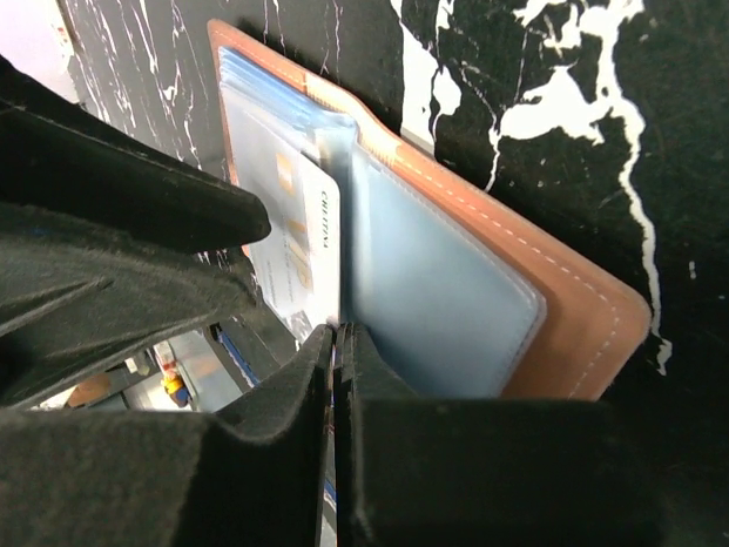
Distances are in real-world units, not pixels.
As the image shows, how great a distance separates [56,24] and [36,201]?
0.407 metres

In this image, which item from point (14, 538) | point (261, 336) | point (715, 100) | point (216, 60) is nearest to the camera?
point (14, 538)

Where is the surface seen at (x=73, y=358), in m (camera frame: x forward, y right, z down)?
(0.126, -0.081, 0.024)

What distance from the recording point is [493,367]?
90 mm

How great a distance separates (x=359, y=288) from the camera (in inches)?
5.04

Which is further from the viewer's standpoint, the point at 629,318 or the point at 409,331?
the point at 409,331

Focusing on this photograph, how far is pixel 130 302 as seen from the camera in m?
0.117

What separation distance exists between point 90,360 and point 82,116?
0.226ft

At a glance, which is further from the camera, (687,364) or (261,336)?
(261,336)

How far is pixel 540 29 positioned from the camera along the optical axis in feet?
0.236

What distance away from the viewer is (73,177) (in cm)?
12.8

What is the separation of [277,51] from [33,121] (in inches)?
2.69

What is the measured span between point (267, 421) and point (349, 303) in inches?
2.70

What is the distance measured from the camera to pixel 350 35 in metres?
0.108

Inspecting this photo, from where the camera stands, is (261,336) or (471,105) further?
(261,336)

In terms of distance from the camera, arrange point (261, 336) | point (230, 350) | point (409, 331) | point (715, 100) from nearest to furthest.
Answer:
point (715, 100), point (409, 331), point (261, 336), point (230, 350)

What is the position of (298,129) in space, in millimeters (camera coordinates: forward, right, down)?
(122, -17, -38)

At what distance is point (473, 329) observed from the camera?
92mm

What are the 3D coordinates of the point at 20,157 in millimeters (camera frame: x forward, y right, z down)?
(122, -92, -31)

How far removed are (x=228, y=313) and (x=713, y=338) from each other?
0.344ft

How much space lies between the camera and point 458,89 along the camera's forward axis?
89 millimetres

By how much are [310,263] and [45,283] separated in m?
0.068

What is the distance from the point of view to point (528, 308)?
0.079 m
